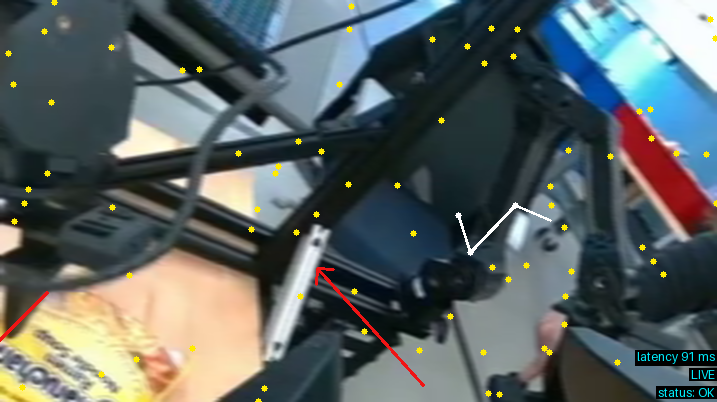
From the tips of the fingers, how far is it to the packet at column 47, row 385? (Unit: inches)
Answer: 14.6 inches
